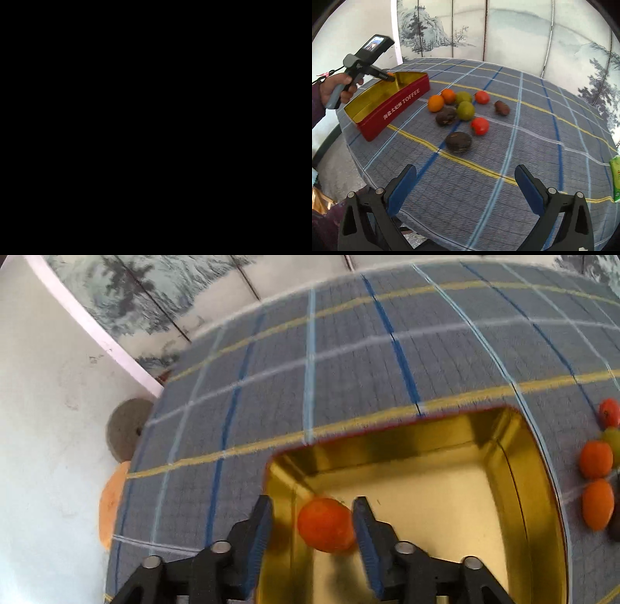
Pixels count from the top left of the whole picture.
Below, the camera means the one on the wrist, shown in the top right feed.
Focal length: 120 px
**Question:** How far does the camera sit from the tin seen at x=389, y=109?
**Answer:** 21.4 centimetres

